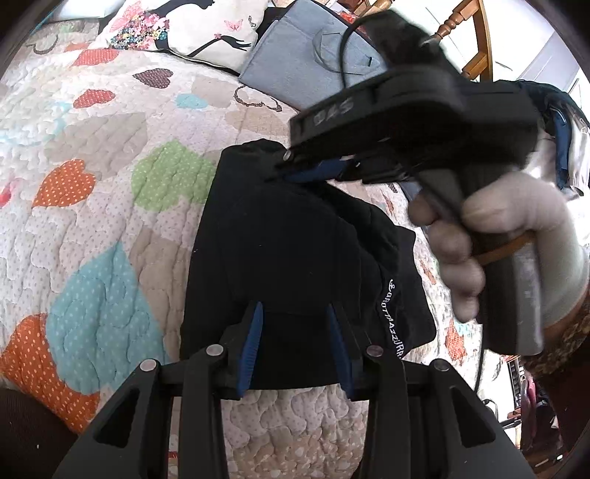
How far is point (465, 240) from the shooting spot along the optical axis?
8.3 cm

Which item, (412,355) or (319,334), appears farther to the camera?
(412,355)

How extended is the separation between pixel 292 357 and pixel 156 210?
13.7 cm

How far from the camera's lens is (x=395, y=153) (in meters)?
0.090

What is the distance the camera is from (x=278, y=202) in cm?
16.1

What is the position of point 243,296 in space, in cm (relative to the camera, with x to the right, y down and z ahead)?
(-2.9, 2.8, 12.8)

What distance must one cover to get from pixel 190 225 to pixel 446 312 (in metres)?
0.424

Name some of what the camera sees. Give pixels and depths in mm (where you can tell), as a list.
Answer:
- grey bag [305, 63]: 370 mm
- heart-patterned quilt [92, 184]
- flower-print pillow [184, 32]
- wooden chair [485, 38]

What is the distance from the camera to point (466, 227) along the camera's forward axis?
0.083m

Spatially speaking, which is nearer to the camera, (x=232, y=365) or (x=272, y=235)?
(x=232, y=365)

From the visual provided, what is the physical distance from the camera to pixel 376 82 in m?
0.064

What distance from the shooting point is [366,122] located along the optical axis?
0.237 ft

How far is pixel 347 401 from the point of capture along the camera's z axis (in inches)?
5.87

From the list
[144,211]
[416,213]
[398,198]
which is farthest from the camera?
[398,198]

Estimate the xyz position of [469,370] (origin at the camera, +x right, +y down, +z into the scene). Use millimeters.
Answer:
(336, 235, 287)

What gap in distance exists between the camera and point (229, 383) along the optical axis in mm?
63

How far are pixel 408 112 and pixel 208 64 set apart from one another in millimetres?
477

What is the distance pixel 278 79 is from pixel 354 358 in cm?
49.9
